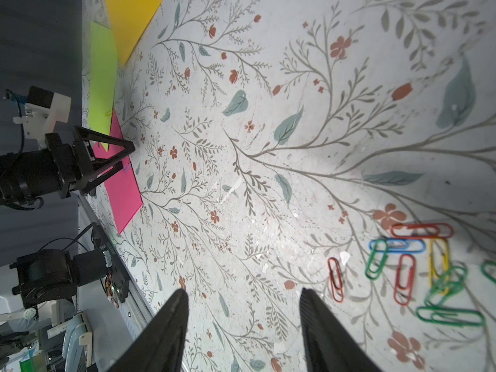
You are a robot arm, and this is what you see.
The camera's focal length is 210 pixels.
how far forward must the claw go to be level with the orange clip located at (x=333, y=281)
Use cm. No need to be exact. Roughly 4 cm.
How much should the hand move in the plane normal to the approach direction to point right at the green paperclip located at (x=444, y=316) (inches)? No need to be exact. Shift 4 in right and 1 in down.
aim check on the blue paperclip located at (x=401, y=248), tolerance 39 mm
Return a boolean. false
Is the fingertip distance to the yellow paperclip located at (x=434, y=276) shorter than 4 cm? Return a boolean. false
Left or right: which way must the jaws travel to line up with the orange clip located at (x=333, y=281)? Going by the photo, right.
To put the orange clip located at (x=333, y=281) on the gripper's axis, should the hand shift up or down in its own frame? Shift down.
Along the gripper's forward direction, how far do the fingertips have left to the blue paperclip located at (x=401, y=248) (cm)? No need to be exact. About 3 cm.
